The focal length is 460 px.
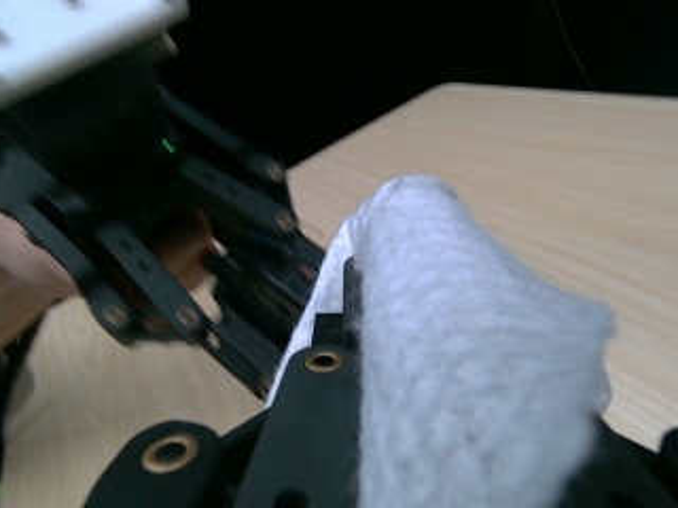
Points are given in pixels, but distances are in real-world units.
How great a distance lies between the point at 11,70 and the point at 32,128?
0.020 metres

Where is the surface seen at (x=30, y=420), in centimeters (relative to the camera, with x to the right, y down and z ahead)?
(-22.4, 12.1, 33.6)

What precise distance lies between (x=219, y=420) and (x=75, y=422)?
11.8 centimetres

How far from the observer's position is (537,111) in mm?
469

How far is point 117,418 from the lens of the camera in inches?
12.15

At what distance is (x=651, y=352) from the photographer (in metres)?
0.220

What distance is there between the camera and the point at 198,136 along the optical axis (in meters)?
0.177

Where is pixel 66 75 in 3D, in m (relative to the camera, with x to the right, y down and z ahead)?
(-0.074, -0.049, 0.125)

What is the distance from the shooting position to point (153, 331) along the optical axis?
153 mm

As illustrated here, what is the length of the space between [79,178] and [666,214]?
328mm

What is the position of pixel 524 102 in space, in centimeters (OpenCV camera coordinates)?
(20.3, -16.6, 49.8)

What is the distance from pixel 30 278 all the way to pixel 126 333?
0.331 feet

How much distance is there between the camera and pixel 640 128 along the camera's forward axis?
1.252 ft

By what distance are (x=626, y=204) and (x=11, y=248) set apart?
360mm

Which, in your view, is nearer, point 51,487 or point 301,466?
point 301,466

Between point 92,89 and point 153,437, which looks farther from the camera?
point 92,89

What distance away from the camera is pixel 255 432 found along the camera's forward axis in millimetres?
66

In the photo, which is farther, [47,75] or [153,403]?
[153,403]

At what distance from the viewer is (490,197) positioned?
0.371m

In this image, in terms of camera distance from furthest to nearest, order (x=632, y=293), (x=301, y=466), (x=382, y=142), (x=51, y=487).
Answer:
(x=382, y=142), (x=51, y=487), (x=632, y=293), (x=301, y=466)

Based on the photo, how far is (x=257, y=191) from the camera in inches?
6.92

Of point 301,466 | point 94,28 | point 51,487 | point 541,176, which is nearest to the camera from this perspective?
point 301,466

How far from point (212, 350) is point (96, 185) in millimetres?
69
